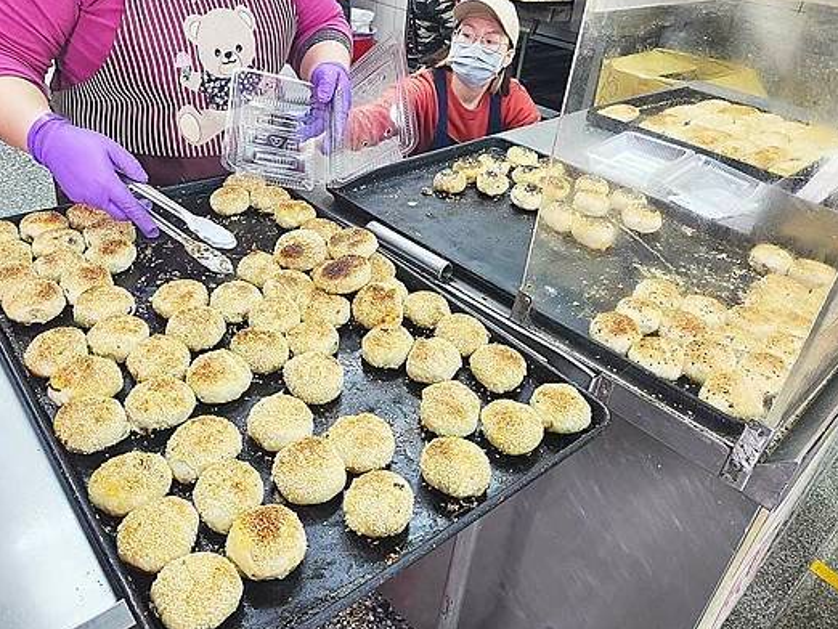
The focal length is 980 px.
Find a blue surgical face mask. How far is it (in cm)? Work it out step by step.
Location: (474, 63)
Edge pixels: (448, 55), (500, 69)
Size in pixels = √((500 - 448)² + (69 - 55)²) = 54 px
True size ≈ 14.5 cm
Depth = focal length · true size / size in pixels = 980 · 14.5 / 54 = 263.1 cm
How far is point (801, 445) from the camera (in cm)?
148.0
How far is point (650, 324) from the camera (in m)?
1.664
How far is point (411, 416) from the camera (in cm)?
159.7
